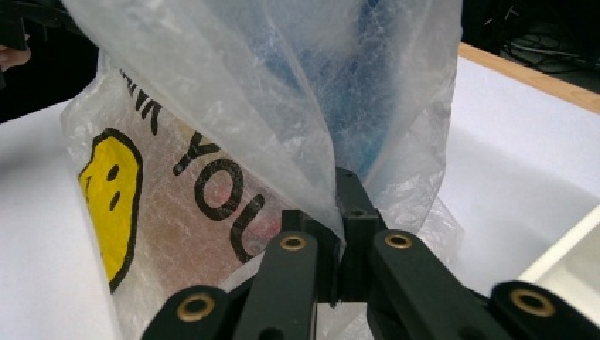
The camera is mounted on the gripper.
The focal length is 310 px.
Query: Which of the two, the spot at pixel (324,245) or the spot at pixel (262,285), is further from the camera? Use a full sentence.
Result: For the spot at pixel (324,245) versus the spot at pixel (262,285), the deeper object is the spot at pixel (324,245).
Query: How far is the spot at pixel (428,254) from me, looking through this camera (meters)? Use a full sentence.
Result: The distance from the camera to the spot at pixel (428,254) is 0.066 m.
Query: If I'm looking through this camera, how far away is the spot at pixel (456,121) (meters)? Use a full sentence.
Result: The photo places the spot at pixel (456,121) at a depth of 0.290 m.
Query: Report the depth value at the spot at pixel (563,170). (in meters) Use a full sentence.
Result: From the lens, the spot at pixel (563,170) is about 0.244 m away.
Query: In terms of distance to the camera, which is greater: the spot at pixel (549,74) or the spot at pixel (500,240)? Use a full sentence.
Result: Comparing the spot at pixel (549,74) with the spot at pixel (500,240), the object at greater depth is the spot at pixel (549,74).
